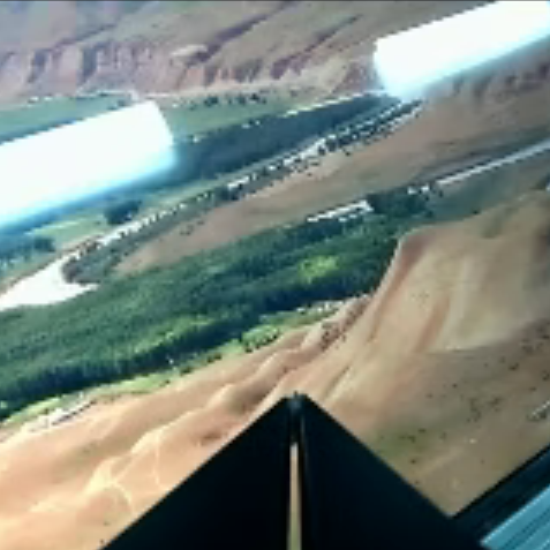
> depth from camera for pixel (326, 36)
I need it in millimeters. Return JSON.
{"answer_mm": 697}
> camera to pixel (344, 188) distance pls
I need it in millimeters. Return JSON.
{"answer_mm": 663}
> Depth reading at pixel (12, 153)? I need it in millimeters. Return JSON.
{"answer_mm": 558}
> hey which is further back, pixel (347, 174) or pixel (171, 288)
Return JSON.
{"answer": "pixel (347, 174)"}
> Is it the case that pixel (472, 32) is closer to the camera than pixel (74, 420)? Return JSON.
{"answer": false}
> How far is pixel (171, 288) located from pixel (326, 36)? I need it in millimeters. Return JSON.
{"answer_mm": 266}
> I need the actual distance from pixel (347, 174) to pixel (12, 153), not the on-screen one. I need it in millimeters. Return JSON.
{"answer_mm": 258}
